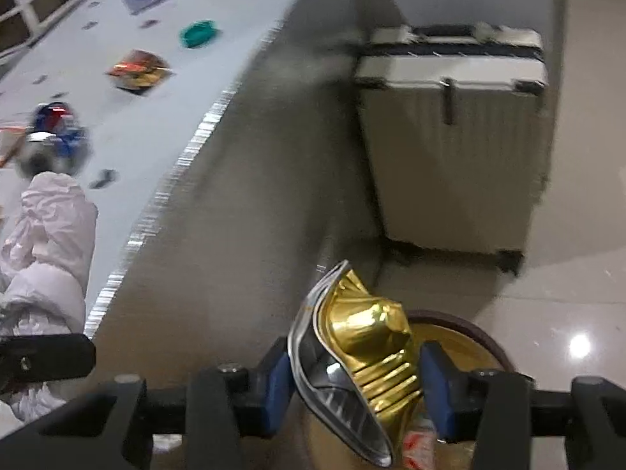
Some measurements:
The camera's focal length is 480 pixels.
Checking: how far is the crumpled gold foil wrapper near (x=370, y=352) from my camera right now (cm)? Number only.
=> 13.2
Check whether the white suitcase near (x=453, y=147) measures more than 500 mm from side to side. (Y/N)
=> N
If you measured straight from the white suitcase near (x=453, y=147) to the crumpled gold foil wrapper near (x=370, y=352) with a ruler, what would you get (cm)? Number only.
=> 76.6
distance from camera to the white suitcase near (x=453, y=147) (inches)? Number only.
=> 33.7
